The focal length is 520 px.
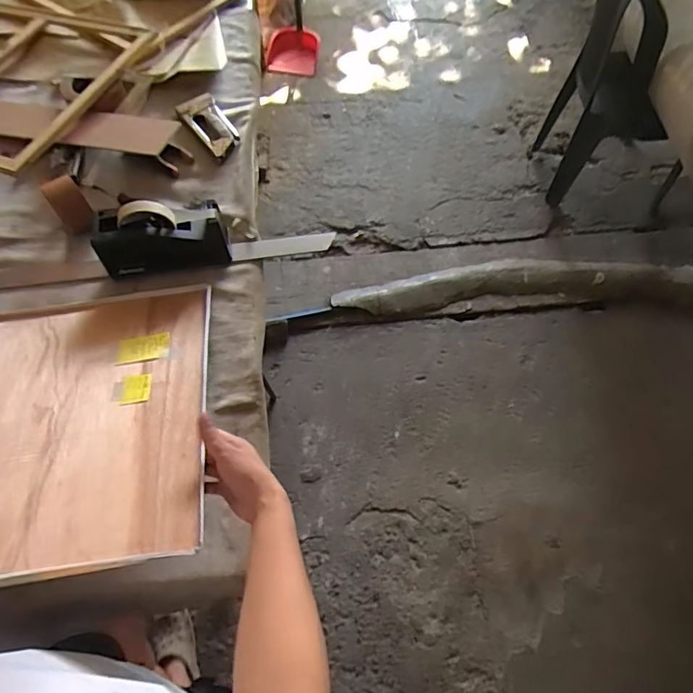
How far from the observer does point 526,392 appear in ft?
5.23

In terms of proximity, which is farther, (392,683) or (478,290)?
(478,290)

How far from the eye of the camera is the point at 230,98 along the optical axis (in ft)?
3.59

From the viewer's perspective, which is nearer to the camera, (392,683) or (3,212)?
(3,212)

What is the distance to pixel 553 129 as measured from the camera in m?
2.06

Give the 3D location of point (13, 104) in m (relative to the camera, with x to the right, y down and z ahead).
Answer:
(-0.694, -0.505, 1.079)

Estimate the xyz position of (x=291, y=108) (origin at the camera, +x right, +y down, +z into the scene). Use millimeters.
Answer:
(-238, -1035, 2251)

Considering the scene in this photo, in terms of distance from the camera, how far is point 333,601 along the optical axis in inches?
52.07

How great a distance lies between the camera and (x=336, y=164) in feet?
6.68

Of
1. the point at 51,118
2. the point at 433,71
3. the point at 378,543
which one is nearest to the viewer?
the point at 51,118

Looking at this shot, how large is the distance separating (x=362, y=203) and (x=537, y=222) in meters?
0.65

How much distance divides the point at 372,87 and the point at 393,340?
4.342 ft

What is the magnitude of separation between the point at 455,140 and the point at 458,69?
496mm

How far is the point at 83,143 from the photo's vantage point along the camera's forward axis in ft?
3.21

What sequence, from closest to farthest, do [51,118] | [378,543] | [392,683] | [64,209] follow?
[64,209] < [51,118] < [392,683] < [378,543]

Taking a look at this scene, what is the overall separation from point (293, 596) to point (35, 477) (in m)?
0.35

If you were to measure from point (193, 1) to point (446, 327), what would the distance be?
1.16m

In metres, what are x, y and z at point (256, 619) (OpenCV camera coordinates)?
(-0.076, 0.230, 0.436)

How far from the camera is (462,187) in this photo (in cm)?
200.6

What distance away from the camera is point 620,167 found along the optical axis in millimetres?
2100

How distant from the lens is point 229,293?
852 millimetres

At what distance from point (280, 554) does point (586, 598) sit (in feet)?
3.84

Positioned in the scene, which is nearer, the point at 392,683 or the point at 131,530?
the point at 131,530
